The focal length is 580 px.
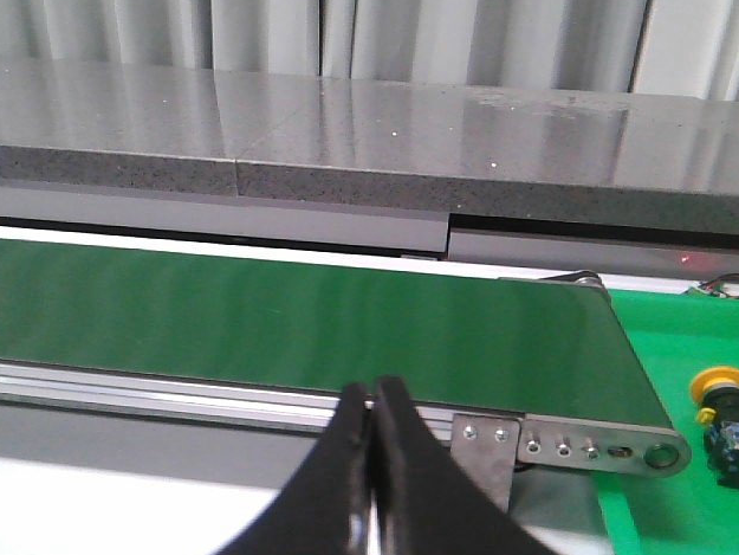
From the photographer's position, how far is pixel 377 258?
608 mm

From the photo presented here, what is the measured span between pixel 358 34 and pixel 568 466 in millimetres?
927

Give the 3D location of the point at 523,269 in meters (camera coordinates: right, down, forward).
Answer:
(0.158, -0.009, 0.592)

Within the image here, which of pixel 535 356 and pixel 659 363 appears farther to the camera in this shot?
pixel 659 363

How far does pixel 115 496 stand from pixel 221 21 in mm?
955

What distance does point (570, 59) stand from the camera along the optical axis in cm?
104.9

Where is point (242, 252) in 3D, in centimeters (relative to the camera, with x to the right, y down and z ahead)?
(-13.2, -2.6, 60.7)

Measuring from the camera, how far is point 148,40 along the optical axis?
1.11 meters

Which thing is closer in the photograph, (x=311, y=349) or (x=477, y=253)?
(x=311, y=349)

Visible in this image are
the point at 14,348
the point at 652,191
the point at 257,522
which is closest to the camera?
the point at 257,522

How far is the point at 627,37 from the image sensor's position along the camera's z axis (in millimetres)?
1001

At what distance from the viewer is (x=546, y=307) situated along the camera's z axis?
388 millimetres

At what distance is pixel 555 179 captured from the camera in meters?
0.56

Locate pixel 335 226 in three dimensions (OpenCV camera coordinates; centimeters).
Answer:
(-3.6, -5.4, 61.0)

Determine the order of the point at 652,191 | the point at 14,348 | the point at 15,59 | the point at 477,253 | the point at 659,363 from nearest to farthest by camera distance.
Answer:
the point at 14,348
the point at 659,363
the point at 652,191
the point at 477,253
the point at 15,59

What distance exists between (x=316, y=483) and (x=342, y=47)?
1099 millimetres

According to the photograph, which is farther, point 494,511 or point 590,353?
point 590,353

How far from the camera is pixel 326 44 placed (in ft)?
3.55

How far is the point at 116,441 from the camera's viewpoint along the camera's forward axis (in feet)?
1.19

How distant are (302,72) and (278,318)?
84.8 cm

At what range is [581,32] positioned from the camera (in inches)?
40.49

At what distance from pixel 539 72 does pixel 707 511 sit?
88.8cm

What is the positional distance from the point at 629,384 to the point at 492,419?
8.6 centimetres
